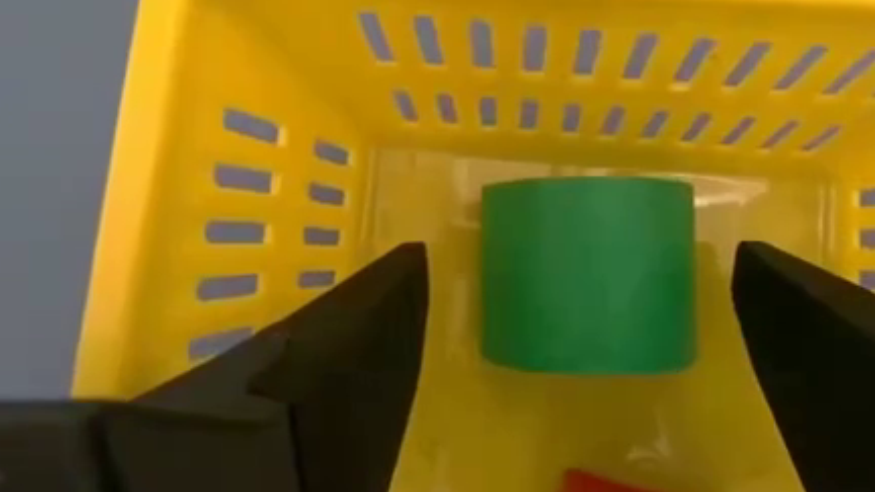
How much space is there between your fingertips and the green block at pixel <588, 274> (centimetres)? Number only.
1.3
